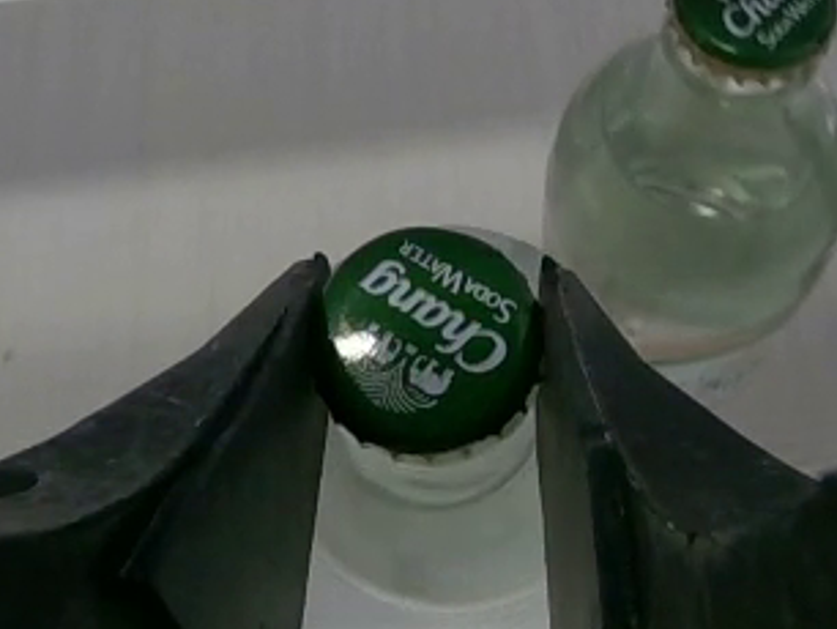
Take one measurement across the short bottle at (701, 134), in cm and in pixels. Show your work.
Physical span ≈ 5.8 cm
Edges: (611, 59), (833, 245)
Span in pixels = √((833 - 611)² + (245 - 59)²) = 290 px
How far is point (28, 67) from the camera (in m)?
0.376
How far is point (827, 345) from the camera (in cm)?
31.6
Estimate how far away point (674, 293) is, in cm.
21.9
